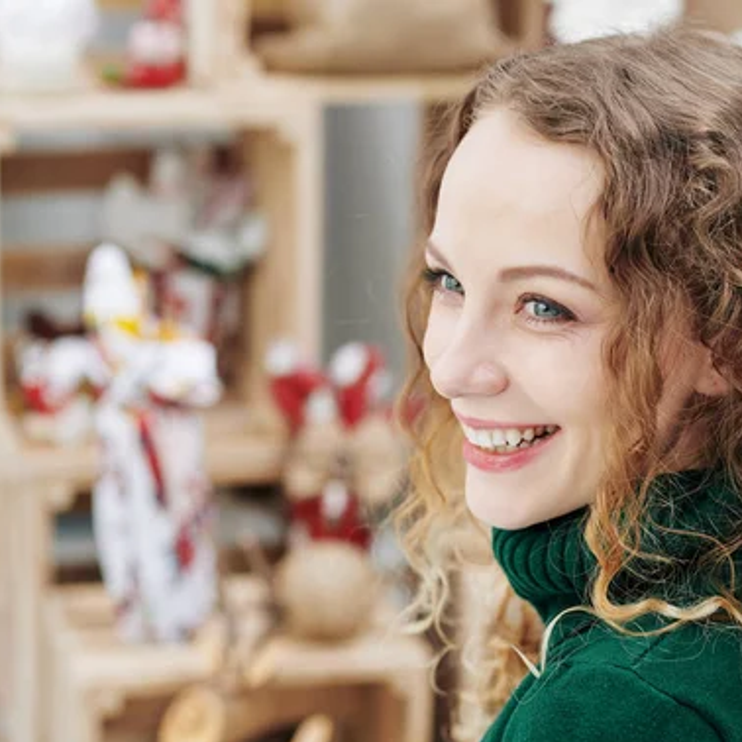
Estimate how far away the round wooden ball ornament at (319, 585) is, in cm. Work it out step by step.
Edges: (272, 587), (379, 587)
Physical span ≈ 11.6 cm
Span in pixels = 379 − 272 = 107 px
Focal length ≈ 1790 px
Distance = focal length × physical span ÷ span in pixels = 1790 × 11.6 ÷ 107 = 194.1 cm
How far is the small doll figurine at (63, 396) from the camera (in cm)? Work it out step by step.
Edges: (63, 336), (63, 444)
Physical span ≈ 12.9 cm
Span in pixels = 444 − 336 = 108 px
Distance = focal length × physical span ÷ span in pixels = 1790 × 12.9 ÷ 108 = 213.8 cm
